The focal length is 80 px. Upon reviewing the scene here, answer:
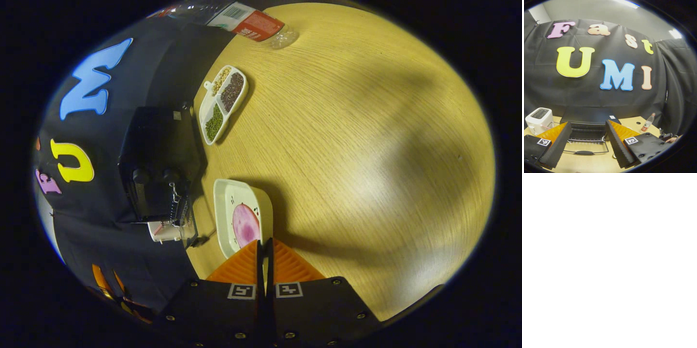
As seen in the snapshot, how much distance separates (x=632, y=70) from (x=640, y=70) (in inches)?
4.74

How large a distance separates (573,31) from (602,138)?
3.609 ft

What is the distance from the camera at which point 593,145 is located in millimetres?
339

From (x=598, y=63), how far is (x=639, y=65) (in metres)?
0.465

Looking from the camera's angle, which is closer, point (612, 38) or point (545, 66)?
point (545, 66)

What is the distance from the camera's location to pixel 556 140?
55mm

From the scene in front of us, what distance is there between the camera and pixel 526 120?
0.185 meters

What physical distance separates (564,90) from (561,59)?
0.318 metres

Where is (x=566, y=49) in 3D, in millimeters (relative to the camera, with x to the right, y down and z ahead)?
(-370, -400, 540)

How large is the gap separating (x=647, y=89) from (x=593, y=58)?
713mm

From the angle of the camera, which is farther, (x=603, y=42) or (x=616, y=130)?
(x=603, y=42)

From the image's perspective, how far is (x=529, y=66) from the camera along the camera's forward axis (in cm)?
39.2

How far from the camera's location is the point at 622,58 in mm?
735

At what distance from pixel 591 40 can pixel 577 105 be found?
735 millimetres

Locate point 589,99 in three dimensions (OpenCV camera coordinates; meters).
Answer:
(-0.181, 0.128, 0.654)

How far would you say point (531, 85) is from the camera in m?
0.420

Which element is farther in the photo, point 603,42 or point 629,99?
point 629,99

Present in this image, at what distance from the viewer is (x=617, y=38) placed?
0.707m

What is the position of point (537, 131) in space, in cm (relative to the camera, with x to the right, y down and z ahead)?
(-38.6, 31.0, 21.1)

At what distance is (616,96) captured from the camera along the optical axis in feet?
2.416

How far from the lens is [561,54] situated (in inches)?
20.72

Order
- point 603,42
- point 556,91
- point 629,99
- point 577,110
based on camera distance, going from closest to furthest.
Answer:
1. point 577,110
2. point 556,91
3. point 603,42
4. point 629,99

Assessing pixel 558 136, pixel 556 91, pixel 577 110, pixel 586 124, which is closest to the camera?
pixel 558 136
